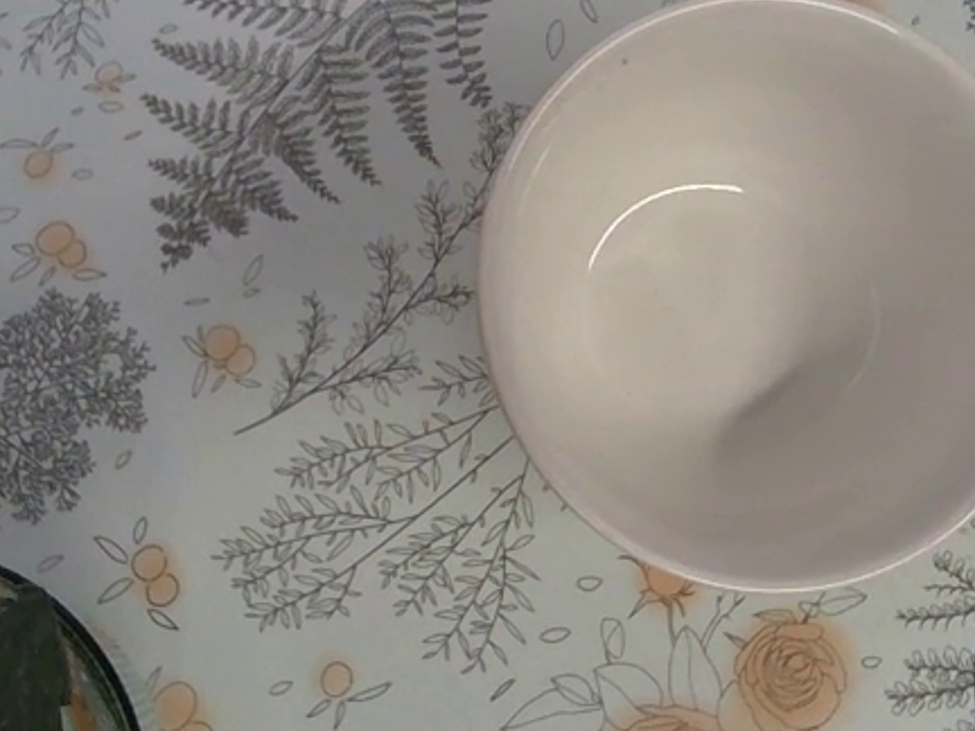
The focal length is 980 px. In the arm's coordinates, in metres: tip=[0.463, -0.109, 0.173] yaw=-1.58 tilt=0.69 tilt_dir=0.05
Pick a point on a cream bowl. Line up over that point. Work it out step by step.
Cream bowl: pixel (775, 251)
Spot straight below the gripper: (547, 583)
Gap right in the image ≈ 0.057 m
Gap up in the image ≈ 0.079 m
Image right, in the arm's axes = (cos(yaw), sin(yaw)) = (cos(-1.58), sin(-1.58)) = (-0.009, -1.000)
Image up, in the arm's axes = (-sin(yaw), cos(yaw)) = (1.000, -0.009)
Move = gap right × image right + gap up × image up = 0.057 × (-0.009, -1.000) + 0.079 × (1.000, -0.009) = (0.078, -0.058) m
New position = tip + move = (0.463, -0.109) + (0.078, -0.058) = (0.541, -0.167) m
Distance to move = √(0.078² + (-0.058)²) = 0.097 m
Lined up before the move (within 0.02 m)? 0.097 ≥ 0.02, so no
